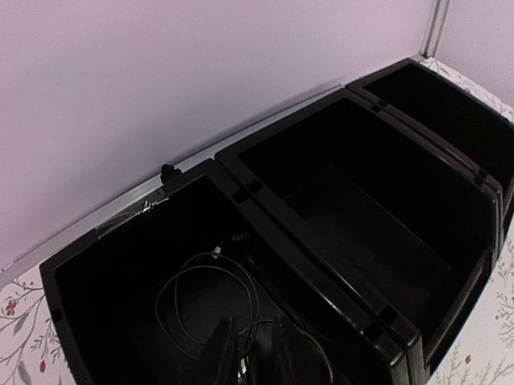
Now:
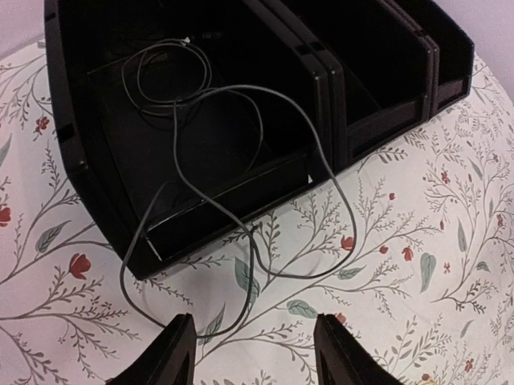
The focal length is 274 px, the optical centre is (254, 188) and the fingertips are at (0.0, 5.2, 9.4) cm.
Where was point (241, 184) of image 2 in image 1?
out of view
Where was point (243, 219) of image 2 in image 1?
out of view
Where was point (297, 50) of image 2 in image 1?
[368, 337]
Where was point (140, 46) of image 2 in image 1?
[169, 272]
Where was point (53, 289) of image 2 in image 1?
out of view
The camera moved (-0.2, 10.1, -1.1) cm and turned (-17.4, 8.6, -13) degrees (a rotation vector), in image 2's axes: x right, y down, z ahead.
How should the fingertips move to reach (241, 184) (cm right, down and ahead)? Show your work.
In image 1: out of view, so can't triangulate
Depth by eye ~ 12.9 cm
Right of the camera = (x - centre x) * depth / focal length = (241 - 254) * 12.9 / 274 = -0.6 cm
Down from the camera = (y - centre y) * depth / focal length = (184 - 188) * 12.9 / 274 = -0.2 cm
Offset = (right, down, depth) - fingertips = (-0.6, -0.2, 12.9) - (0.0, 5.2, 9.4) = (-0.6, -5.4, 3.5) cm
Would the fingertips close on that exact spot? no
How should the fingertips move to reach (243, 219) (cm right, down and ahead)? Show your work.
In image 1: out of view, so can't triangulate
Depth by eye ~ 13.4 cm
Right of the camera = (x - centre x) * depth / focal length = (243 - 254) * 13.4 / 274 = -0.5 cm
Down from the camera = (y - centre y) * depth / focal length = (219 - 188) * 13.4 / 274 = 1.5 cm
Offset = (right, down, depth) - fingertips = (-0.5, 1.5, 13.4) - (0.0, 5.2, 9.4) = (-0.5, -3.7, 4.0) cm
Would the fingertips close on that exact spot? no
